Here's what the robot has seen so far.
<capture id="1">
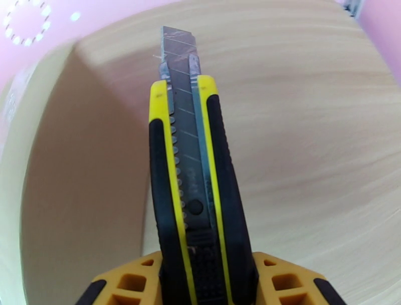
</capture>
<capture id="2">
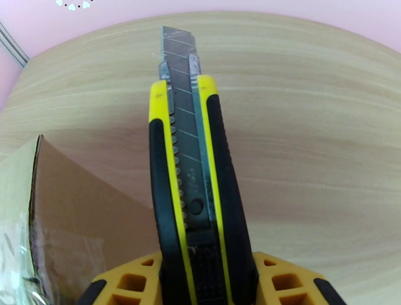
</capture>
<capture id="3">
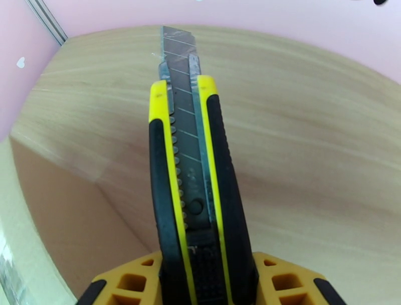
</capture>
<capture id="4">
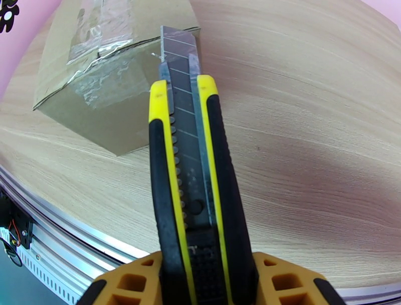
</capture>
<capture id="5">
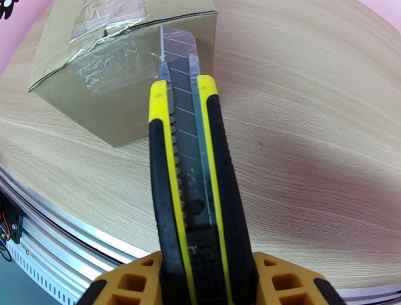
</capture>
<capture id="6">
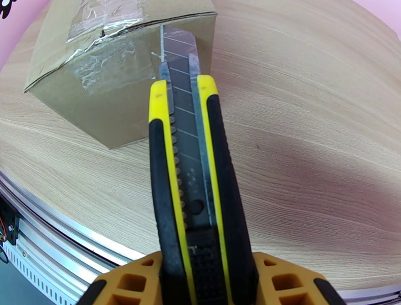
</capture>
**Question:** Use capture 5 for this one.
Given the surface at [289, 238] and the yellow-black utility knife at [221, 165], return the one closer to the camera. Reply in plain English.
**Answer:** Of the surface at [289, 238] and the yellow-black utility knife at [221, 165], the camera is closer to the yellow-black utility knife at [221, 165].

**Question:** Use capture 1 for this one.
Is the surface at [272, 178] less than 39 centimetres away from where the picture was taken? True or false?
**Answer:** true

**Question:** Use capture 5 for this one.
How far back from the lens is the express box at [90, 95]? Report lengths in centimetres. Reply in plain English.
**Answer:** The z-distance from the camera to the express box at [90, 95] is 14.1 centimetres.

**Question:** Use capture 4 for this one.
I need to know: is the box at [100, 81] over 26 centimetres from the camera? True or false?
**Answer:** false

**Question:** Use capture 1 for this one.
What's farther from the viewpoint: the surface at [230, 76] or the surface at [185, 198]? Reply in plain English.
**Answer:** Of the surface at [230, 76] and the surface at [185, 198], the more distant from the viewpoint is the surface at [230, 76].

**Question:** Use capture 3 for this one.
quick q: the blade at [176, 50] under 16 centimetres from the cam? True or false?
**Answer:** true

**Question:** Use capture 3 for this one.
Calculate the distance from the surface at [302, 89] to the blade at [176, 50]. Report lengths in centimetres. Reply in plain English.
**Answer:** distance from the surface at [302, 89] to the blade at [176, 50] is roughly 24.7 centimetres

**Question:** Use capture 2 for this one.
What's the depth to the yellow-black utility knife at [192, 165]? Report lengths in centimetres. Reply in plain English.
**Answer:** The camera sees the yellow-black utility knife at [192, 165] at a depth of 7.9 centimetres.

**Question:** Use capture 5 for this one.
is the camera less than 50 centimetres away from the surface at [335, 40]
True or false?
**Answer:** true

